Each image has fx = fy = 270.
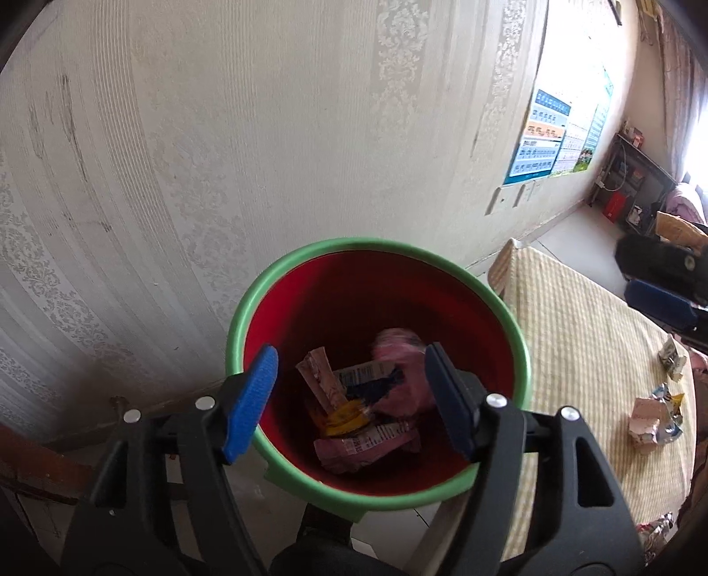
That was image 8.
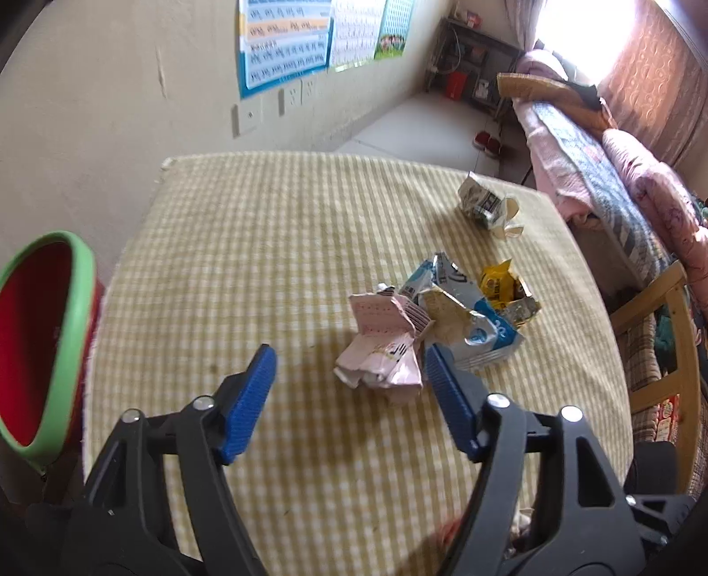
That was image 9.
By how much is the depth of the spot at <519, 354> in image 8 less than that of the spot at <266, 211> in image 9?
47 mm
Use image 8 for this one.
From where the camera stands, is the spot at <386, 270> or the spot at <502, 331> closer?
The spot at <502, 331>
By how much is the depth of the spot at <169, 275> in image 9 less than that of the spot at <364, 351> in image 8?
188 mm
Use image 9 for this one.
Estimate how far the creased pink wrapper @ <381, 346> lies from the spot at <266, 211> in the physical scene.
Roughly 163 mm
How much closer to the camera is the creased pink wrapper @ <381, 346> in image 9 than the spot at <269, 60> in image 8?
45 mm
